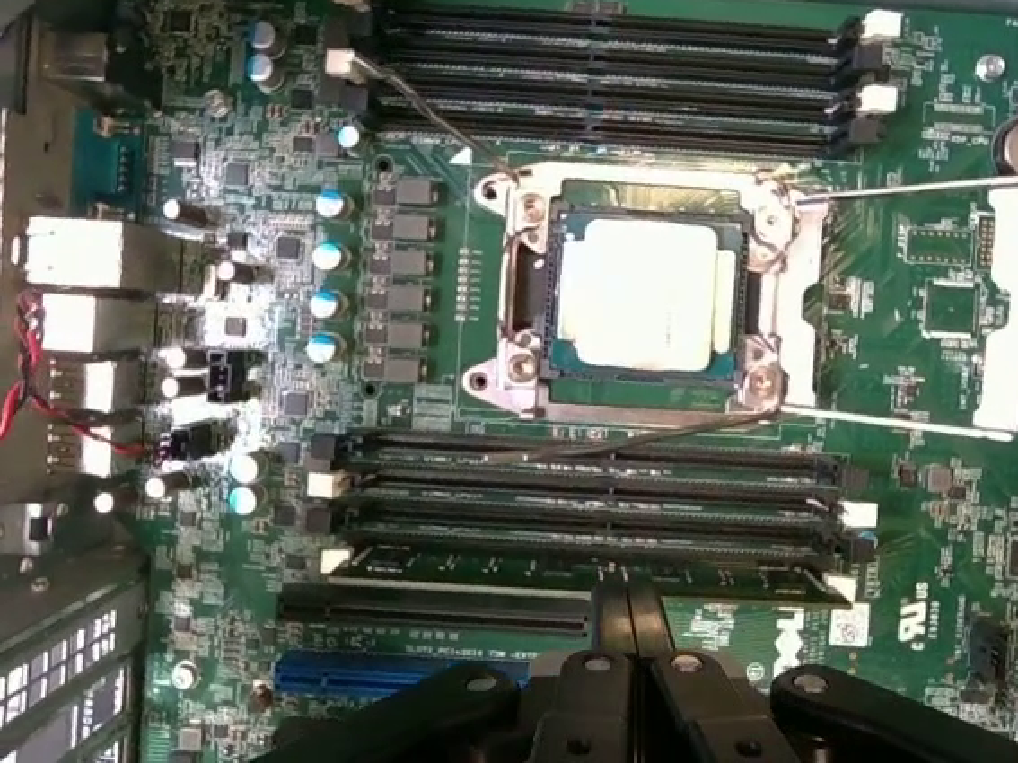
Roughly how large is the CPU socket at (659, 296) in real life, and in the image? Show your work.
True size ≈ 8.7 cm
Opposite edges: (501, 287), (802, 305)
Size in the image = √((802 - 501)² + (305 - 287)²) = 302 px
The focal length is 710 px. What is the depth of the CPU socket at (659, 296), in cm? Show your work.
Depth = focal length × true size / size in the image = 710 × 8.7 / 302 = 20.5 cm
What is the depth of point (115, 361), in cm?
19.6
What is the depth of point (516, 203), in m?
0.206
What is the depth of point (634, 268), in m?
0.202
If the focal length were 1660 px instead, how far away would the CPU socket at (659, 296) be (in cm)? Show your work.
Depth = focal length × true size / size in the image = 1660 × 8.7 / 302 = 47.8 cm
